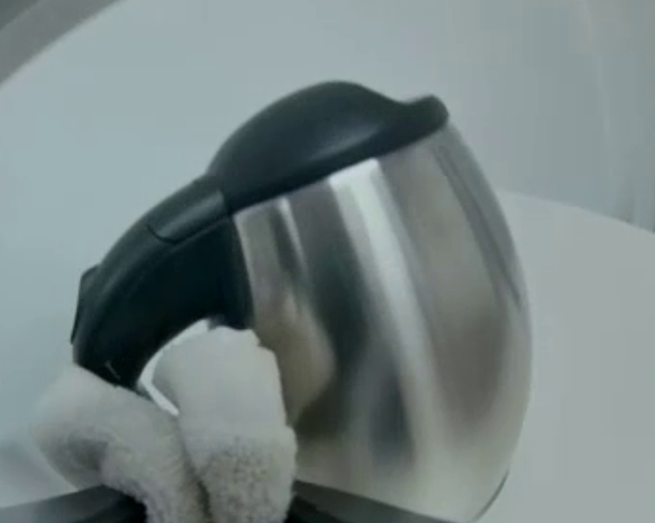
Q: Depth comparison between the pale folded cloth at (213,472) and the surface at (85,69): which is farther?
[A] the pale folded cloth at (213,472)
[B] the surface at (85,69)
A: [B] the surface at (85,69)
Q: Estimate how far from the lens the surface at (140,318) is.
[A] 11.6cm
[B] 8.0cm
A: [B] 8.0cm
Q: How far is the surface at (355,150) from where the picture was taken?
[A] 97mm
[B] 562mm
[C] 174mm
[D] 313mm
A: [A] 97mm
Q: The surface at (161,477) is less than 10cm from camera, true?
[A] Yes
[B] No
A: [A] Yes
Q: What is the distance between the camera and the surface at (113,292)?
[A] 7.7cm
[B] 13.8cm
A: [A] 7.7cm
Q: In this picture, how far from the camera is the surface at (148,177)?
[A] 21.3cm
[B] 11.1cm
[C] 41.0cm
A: [C] 41.0cm
